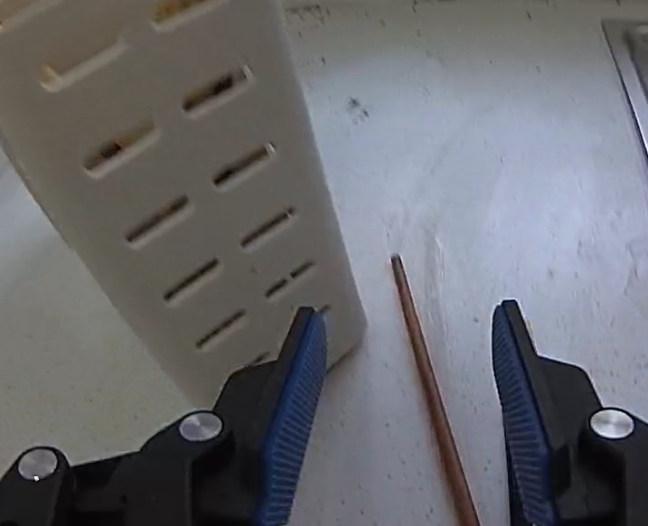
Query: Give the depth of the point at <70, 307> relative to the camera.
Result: 0.282 meters.
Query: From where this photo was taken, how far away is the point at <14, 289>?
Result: 0.303 meters.
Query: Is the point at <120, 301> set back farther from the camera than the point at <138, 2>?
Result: Yes.
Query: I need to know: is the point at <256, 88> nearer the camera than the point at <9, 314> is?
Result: Yes.
